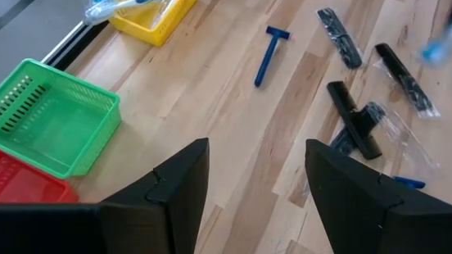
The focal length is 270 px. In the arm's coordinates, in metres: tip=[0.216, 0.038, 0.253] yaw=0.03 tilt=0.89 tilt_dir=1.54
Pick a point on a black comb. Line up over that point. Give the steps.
Black comb: pixel (354, 138)
Spot straight below the gripper: (226, 228)
Error right in the image ≈ 0.176 m
Error up in the image ≈ 0.113 m
Image right, in the arm's axes = (cos(yaw), sin(yaw)) = (cos(0.03), sin(0.03)) = (1.000, 0.030)
Image up, in the arm's axes = (-sin(yaw), cos(yaw)) = (-0.030, 1.000)
Move = error right × image right + error up × image up = 0.176 × (1.000, 0.030) + 0.113 × (-0.030, 1.000) = (0.173, 0.118) m
New position = tip + move = (0.216, 0.038) + (0.173, 0.118) = (0.389, 0.156) m
Length of the move = √(0.173² + 0.118²) = 0.209 m
Already lined up (within 0.02 m)? 0.209 ≥ 0.02, so no
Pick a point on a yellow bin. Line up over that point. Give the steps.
Yellow bin: pixel (154, 36)
Spot straight below the gripper: (226, 228)
Error right in the image ≈ -0.114 m
Error up in the image ≈ 0.255 m
Image right, in the arm's axes = (cos(yaw), sin(yaw)) = (cos(0.03), sin(0.03)) = (1.000, 0.030)
Image up, in the arm's axes = (-sin(yaw), cos(yaw)) = (-0.030, 1.000)
Move = error right × image right + error up × image up = -0.114 × (1.000, 0.030) + 0.255 × (-0.030, 1.000) = (-0.122, 0.252) m
New position = tip + move = (0.216, 0.038) + (-0.122, 0.252) = (0.094, 0.290) m
Length of the move = √((-0.122)² + 0.252²) = 0.280 m
Already lined up (within 0.02 m)? 0.280 ≥ 0.02, so no
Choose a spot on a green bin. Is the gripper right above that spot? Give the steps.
Green bin: pixel (47, 118)
Spot straight below the gripper: (226, 228)
Error right in the image ≈ -0.258 m
Error up in the image ≈ 0.139 m
Image right, in the arm's axes = (cos(yaw), sin(yaw)) = (cos(0.03), sin(0.03)) = (1.000, 0.030)
Image up, in the arm's axes = (-sin(yaw), cos(yaw)) = (-0.030, 1.000)
Move = error right × image right + error up × image up = -0.258 × (1.000, 0.030) + 0.139 × (-0.030, 1.000) = (-0.262, 0.131) m
New position = tip + move = (0.216, 0.038) + (-0.262, 0.131) = (-0.046, 0.169) m
Length of the move = √((-0.262)² + 0.131²) = 0.293 m
Lined up (within 0.02 m)? 0.293 ≥ 0.02, so no
